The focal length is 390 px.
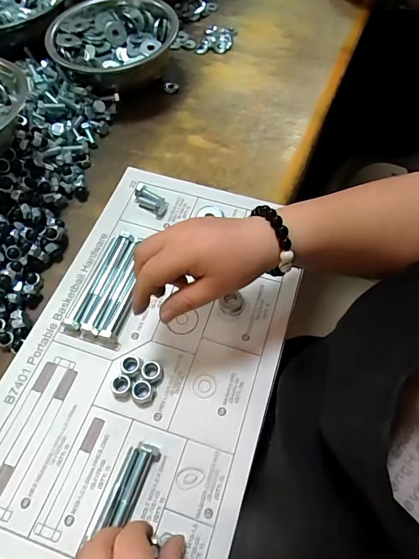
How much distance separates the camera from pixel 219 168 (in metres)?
0.504

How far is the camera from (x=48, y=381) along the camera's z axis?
13.70 inches

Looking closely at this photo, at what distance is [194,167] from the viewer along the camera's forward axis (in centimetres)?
50.3

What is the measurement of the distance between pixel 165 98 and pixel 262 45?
0.198 metres

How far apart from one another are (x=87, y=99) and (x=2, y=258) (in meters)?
0.250

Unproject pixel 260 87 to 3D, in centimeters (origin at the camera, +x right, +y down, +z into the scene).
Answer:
(7.5, -28.4, 58.4)

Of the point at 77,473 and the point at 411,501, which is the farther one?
the point at 77,473

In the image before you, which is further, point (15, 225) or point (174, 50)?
point (174, 50)

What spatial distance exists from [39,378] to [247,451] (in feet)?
0.627

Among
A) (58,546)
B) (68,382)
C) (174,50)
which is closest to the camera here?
(58,546)

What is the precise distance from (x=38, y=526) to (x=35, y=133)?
388 mm

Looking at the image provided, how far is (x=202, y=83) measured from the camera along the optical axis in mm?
581

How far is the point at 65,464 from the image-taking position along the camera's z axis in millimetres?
314

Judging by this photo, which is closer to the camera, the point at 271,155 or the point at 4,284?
the point at 4,284

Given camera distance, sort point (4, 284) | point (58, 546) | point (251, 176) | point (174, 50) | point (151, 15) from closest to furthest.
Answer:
point (58, 546) < point (4, 284) < point (251, 176) < point (151, 15) < point (174, 50)

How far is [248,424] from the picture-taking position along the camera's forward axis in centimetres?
33.0

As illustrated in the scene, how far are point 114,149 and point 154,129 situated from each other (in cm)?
6.3

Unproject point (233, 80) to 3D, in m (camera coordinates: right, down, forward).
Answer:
(0.036, -0.296, 0.589)

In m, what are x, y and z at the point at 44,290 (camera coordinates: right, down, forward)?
(-0.174, 0.012, 0.415)

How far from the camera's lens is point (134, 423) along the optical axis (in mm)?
330

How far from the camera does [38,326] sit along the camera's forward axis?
1.228 ft

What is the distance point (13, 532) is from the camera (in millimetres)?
288

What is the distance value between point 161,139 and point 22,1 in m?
0.343
